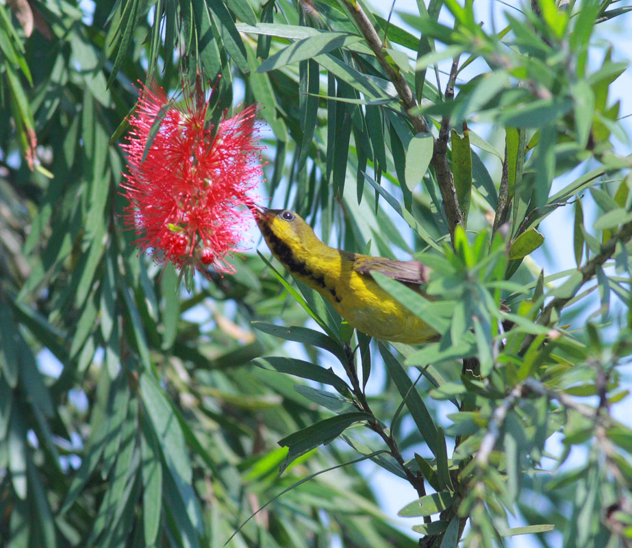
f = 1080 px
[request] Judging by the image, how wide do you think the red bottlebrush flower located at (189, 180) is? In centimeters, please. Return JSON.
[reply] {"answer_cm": 5.2}
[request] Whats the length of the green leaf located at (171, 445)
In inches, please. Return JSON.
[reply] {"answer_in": 2.9}
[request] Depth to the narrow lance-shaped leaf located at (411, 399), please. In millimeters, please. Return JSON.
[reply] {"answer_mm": 397}
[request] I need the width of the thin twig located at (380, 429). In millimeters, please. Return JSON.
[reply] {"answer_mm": 3}
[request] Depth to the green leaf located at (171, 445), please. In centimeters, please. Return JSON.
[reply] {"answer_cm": 47.6}
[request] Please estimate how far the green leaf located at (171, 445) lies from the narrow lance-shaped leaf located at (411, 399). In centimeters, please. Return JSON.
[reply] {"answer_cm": 12.9}
